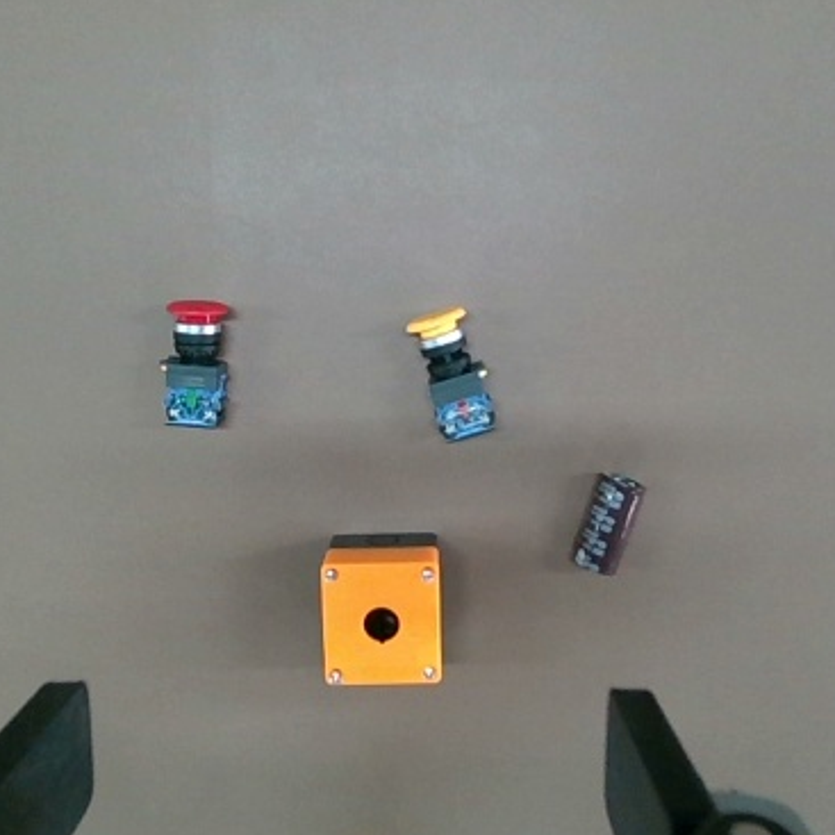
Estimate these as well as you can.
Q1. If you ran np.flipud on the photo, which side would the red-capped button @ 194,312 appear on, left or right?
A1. left

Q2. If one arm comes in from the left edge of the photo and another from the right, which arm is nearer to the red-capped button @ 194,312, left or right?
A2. left

